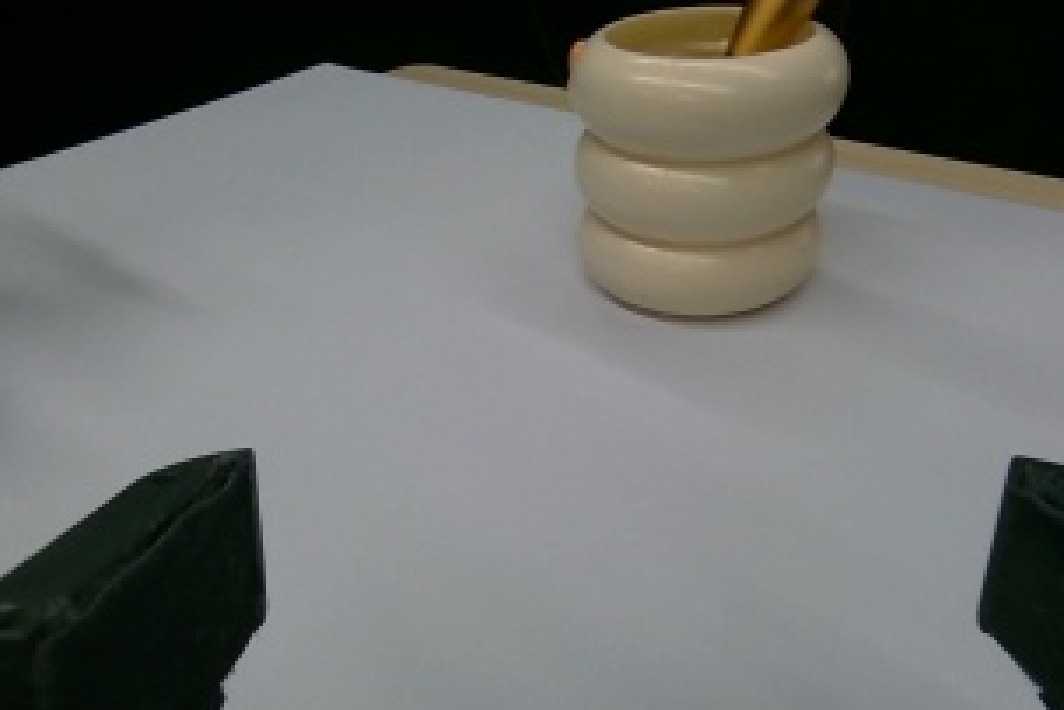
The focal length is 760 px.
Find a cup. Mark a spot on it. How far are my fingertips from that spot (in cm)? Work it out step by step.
Where the fingertips would meet: pixel (604, 478), depth ≈ 11.2 cm
Cup: pixel (701, 148), depth ≈ 25.9 cm
Ahead = object depth - fingertip depth = 25.9 - 11.2 = 14.7 cm
Right of the fingertips ≈ 4.5 cm
Down from the fingertips ≈ -10.2 cm
Total distance = √(ahead² + right² + down²) = √(14.7² + 4.5² + (-10.2)²) = 18.4 cm
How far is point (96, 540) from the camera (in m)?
0.07
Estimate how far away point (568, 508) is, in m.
0.23
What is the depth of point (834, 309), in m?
0.30
